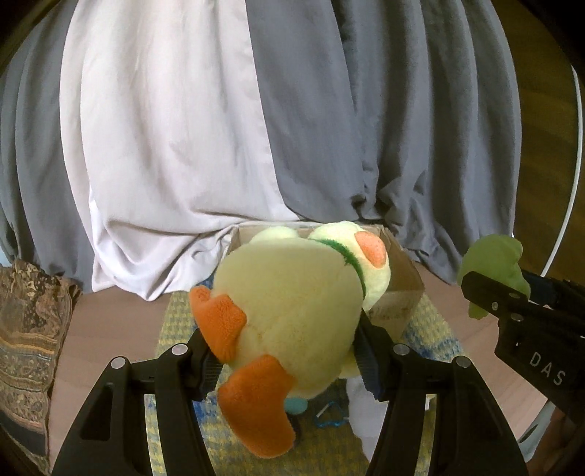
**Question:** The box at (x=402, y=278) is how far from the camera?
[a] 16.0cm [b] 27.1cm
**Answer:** b

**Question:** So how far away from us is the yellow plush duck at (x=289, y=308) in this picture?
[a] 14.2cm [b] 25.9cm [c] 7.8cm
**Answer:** c

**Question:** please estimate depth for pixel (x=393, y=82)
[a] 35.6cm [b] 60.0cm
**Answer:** a

